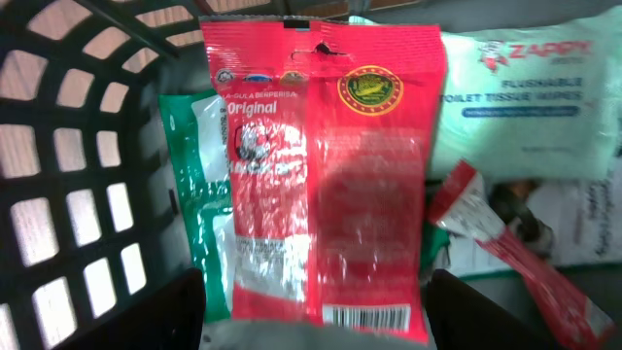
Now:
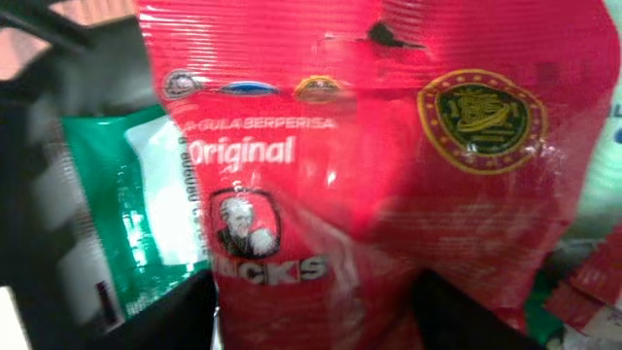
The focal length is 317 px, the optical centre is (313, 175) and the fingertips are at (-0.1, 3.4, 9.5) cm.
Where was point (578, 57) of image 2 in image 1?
[425, 59]
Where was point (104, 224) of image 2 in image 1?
[175, 157]
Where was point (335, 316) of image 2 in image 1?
[295, 194]
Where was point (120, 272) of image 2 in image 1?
[182, 185]
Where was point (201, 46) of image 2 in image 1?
[233, 57]
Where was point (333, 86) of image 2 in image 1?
[299, 76]
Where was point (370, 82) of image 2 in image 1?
[317, 73]
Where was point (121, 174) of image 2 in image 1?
[188, 128]
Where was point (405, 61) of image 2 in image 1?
[335, 62]
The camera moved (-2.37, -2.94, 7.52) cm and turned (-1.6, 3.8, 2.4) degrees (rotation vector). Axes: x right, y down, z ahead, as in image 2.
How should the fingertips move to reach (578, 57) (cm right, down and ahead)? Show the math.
Match in image 1: (425, 59)
Lens distortion: small
Corrected for the turn = (425, 59) rotated by (1.6, -3.8, -2.4) degrees = (398, 47)
Disparity in x = 398 - 578 = -180 px
Pixels from centre = 398 - 313 = 85 px
Depth = (focal length * move right - pixels from centre * move ahead) / disparity = (317 * (-2.37) - 85 * 7.52) / (-180) = (-751.29 - 639.2) / (-180) = -1390.49 / (-180) = 7.7 cm
Right of the camera = (x - centre x) * depth / focal length = (578 - 313) * 7.7 / 317 = 6.4 cm
Down from the camera = (y - centre y) * depth / focal length = (57 - 175) * 7.7 / 317 = -2.9 cm
Offset = (right, down, depth) - fingertips = (6.4, -2.9, 7.7) - (-0.1, 3.4, 9.5) = (6.5, -6.3, -1.8) cm
If I closed now, would that point be between the fingertips? no
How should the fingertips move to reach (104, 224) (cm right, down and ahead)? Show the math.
Match in image 1: (175, 157)
Lens distortion: small
Corrected for the turn = (175, 157) rotated by (1.6, -3.8, -2.4) degrees = (148, 154)
Disparity in y = 154 - 224 = -70 px
Pixels from centre = 154 - 175 = -21 px
Depth = (focal length * move down - pixels from centre * move ahead) / disparity = (317 * (-2.94) - (-21) * 7.52) / (-70) = (-931.98 - (-157.92)) / (-70) = -774.06 / (-70) = 11.1 cm
Right of the camera = (x - centre x) * depth / focal length = (104 - 313) * 11.1 / 317 = -7.3 cm
Down from the camera = (y - centre y) * depth / focal length = (224 - 175) * 11.1 / 317 = 1.7 cm
Offset = (right, down, depth) - fingertips = (-7.3, 1.7, 11.1) - (-0.1, 3.4, 9.5) = (-7.2, -1.7, 1.6) cm
If I closed now, would that point be between the fingertips? no
